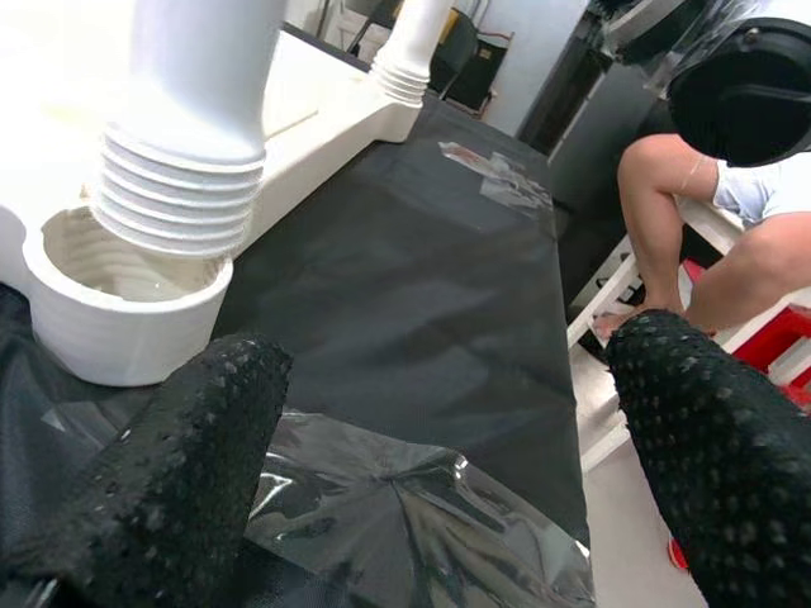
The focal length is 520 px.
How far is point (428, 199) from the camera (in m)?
0.42
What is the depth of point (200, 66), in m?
0.13
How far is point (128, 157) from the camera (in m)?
0.14
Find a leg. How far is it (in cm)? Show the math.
Location: (767, 266)
Edge pixels: (736, 244), (771, 306)
Size in pixels = sqrt((771 - 736)^2 + (306 - 244)^2) = 71 px
Real size ≈ 11.9 cm
Depth = focal length * real size / size in pixels = 520 * 11.9 / 71 = 87.2 cm
